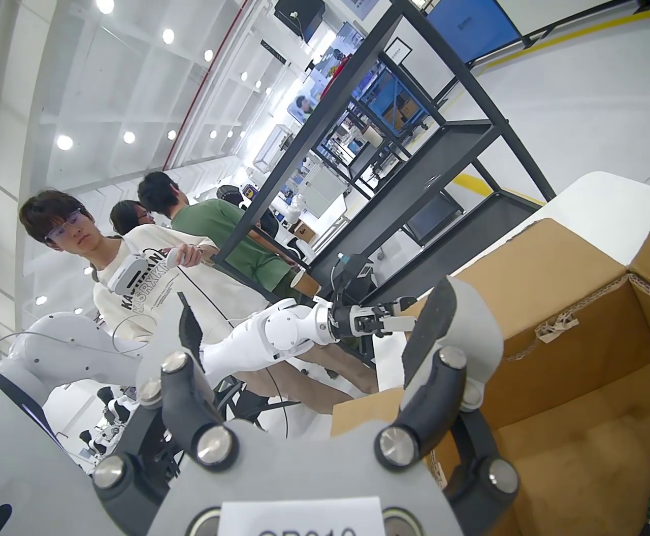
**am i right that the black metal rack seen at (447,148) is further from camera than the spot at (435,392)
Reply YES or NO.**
YES

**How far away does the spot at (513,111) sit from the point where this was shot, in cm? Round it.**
approximately 166 centimetres

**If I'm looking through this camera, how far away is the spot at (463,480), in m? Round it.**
approximately 0.07 metres

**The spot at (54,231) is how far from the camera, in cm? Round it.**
approximately 78 centimetres

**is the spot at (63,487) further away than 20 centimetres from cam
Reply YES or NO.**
YES

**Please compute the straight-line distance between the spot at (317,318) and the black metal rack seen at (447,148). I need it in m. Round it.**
approximately 0.60 metres

